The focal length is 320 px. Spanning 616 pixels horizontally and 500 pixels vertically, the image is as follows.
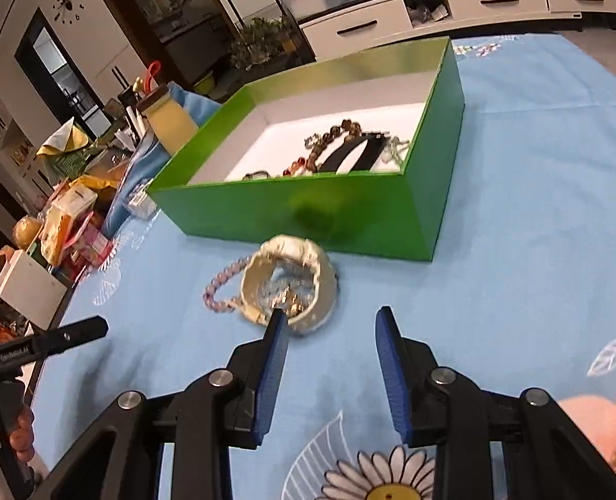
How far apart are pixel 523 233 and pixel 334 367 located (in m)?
0.14

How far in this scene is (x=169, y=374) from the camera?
0.746 feet

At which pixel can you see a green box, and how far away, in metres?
(339, 205), 0.178 metres

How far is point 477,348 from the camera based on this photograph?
0.14m

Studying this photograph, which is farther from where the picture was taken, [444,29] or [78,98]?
[78,98]

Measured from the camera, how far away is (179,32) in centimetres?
255.5

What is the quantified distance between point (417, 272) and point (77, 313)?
46.5 cm

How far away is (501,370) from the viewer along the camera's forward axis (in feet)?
0.42

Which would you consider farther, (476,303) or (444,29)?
(444,29)

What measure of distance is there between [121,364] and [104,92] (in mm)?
3219

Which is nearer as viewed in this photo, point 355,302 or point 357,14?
point 355,302

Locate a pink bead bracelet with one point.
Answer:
(222,285)

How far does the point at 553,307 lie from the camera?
131 mm

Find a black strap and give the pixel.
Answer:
(354, 156)

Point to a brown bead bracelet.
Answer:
(324, 140)

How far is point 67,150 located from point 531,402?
0.86m

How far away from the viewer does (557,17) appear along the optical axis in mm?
979

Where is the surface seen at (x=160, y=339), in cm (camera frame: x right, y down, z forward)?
(-13.4, 8.1, 25.8)

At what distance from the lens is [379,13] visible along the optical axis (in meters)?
1.32

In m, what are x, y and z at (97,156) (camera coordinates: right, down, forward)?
(-0.478, -0.200, 0.578)

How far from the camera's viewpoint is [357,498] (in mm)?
121
